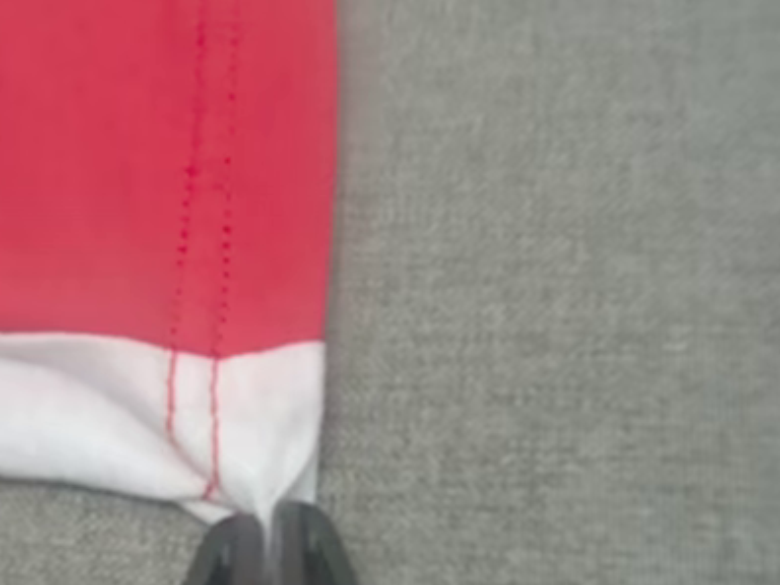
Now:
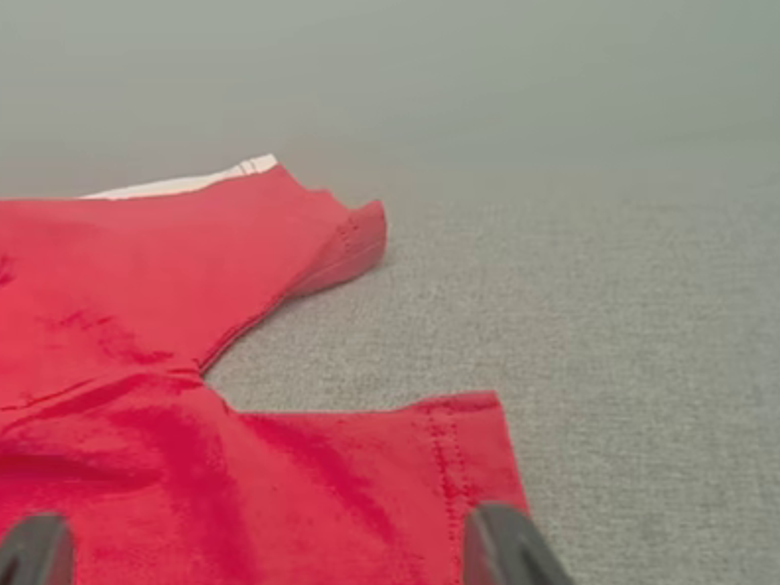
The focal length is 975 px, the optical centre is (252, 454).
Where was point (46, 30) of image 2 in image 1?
out of view
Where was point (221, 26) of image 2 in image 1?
out of view
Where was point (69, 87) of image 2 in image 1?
out of view
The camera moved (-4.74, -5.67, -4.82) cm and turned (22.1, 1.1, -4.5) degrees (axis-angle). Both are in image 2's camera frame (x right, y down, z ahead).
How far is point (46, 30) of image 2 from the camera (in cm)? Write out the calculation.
In image 1: out of view, so can't triangulate
Depth by eye ≈ 72.6 cm
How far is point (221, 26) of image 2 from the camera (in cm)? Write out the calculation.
In image 1: out of view, so can't triangulate
Depth by eye ≈ 69.3 cm
